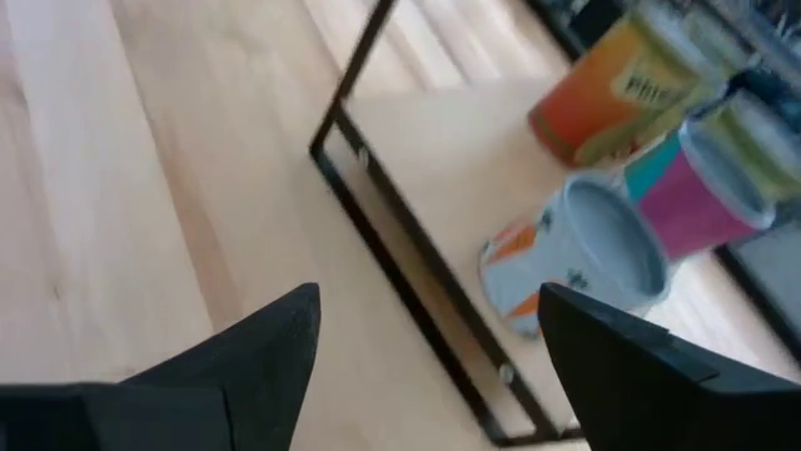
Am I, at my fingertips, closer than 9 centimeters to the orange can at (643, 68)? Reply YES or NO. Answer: NO
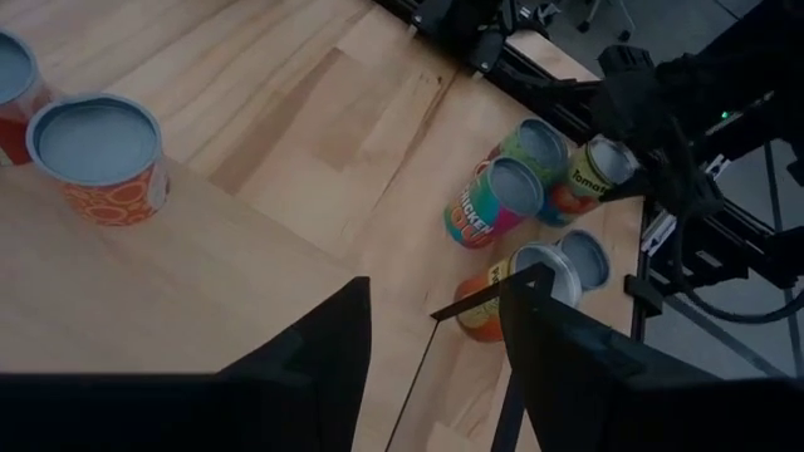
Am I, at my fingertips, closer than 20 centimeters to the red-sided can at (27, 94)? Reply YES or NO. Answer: NO
